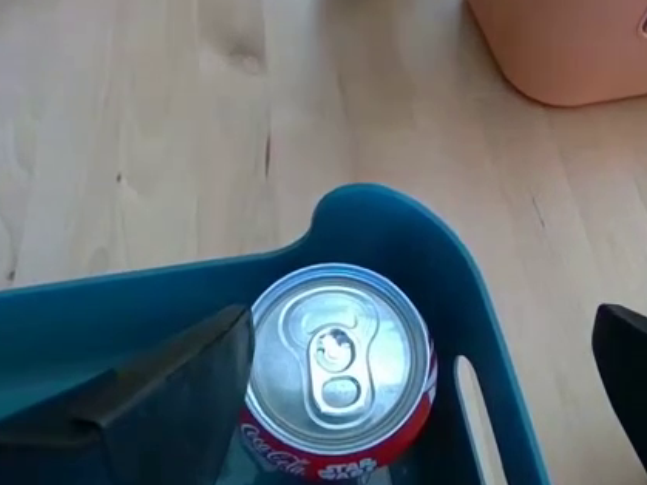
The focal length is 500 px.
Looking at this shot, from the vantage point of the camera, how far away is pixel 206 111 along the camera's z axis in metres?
0.34

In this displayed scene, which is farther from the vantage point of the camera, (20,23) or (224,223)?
(20,23)

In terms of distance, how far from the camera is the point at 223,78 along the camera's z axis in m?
0.35

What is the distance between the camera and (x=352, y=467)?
0.14m

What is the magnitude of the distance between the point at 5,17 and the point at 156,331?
0.882 ft

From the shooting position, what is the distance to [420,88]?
34.4 cm

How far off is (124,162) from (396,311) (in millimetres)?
231

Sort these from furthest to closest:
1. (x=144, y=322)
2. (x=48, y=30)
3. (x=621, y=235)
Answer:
1. (x=48, y=30)
2. (x=621, y=235)
3. (x=144, y=322)

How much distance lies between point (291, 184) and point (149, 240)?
87 mm

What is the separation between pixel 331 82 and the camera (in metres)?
0.35

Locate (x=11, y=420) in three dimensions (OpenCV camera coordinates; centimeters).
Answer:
(-3.8, 2.2, 6.6)

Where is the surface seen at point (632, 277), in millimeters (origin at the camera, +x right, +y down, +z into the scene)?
(186, 21, 281)

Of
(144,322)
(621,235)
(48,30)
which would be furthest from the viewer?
(48,30)

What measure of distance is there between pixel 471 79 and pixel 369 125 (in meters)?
0.09

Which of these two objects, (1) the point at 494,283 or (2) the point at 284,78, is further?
(2) the point at 284,78

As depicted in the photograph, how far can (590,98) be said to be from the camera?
0.32 meters

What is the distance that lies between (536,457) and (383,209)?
9.2 cm

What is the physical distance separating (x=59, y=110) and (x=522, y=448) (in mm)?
330

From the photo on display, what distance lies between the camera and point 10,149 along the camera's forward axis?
0.32m

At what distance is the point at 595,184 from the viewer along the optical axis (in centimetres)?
31.0

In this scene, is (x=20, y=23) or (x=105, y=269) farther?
(x=20, y=23)

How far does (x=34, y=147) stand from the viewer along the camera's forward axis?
32.3cm

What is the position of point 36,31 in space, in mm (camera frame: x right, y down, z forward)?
(-192, -143, 365)
